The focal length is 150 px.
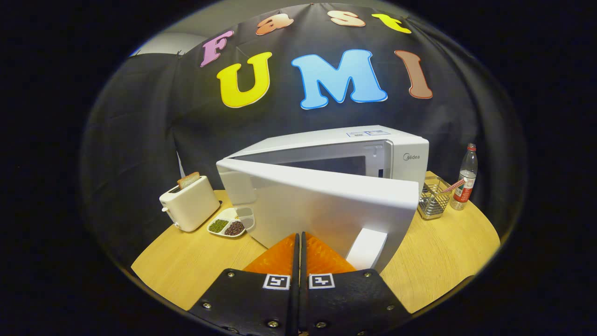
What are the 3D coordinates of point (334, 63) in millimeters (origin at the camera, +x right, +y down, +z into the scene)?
(128, -511, 450)

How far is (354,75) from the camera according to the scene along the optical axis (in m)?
0.46

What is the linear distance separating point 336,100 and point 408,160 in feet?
1.48

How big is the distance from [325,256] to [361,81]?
641mm

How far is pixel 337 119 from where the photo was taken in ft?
1.85

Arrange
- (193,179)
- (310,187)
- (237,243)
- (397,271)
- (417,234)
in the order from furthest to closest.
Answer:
(193,179) → (237,243) → (417,234) → (397,271) → (310,187)

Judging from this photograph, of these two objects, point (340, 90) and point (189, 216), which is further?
point (340, 90)

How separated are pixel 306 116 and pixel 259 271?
62.3cm

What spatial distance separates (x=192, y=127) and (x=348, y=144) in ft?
2.84

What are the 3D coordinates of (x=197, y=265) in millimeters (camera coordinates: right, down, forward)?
(-272, 272, 252)

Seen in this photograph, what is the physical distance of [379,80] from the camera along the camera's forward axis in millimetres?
436

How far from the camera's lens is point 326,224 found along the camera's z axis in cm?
13.4

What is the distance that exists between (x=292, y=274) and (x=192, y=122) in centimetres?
93.6

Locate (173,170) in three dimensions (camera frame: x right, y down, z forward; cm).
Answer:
(-80.6, -2.8, 70.1)

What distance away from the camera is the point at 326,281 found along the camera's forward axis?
2.42 inches

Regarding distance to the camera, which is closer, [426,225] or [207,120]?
[426,225]

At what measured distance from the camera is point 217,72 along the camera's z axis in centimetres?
53.8

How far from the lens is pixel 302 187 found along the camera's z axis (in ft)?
0.43

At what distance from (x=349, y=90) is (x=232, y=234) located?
702mm

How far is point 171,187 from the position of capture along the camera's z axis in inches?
26.51

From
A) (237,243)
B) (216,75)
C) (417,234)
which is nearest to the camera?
(417,234)

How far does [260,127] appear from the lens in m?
0.64

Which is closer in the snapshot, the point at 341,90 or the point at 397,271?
the point at 397,271
